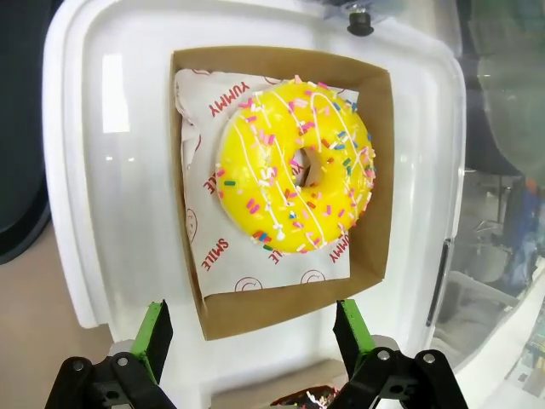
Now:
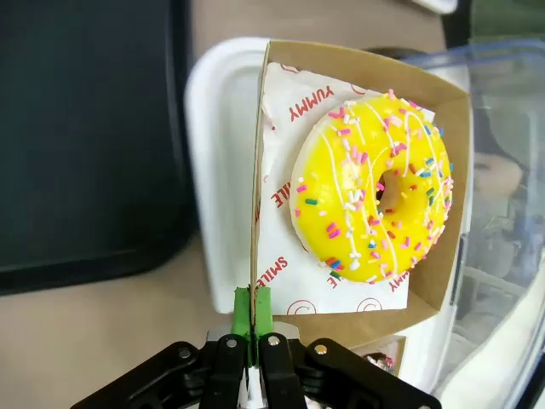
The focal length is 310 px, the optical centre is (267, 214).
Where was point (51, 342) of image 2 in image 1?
out of view
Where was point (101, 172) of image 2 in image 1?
out of view
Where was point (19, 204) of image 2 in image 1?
out of view
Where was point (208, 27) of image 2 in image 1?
out of view
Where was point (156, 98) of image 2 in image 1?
[17, 66]
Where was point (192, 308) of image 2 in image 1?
[55, 311]
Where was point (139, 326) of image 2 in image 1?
[10, 324]
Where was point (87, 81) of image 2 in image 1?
out of view
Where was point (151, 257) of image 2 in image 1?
[9, 249]
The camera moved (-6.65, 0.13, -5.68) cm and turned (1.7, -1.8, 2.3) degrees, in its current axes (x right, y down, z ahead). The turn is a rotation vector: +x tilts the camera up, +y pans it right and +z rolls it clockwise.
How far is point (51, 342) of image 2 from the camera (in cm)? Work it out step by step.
In image 1: out of view, so can't triangulate
Estimated depth ≈ 19.0 cm
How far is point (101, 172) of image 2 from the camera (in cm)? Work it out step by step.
In image 1: out of view, so can't triangulate
Estimated depth ≈ 18.0 cm
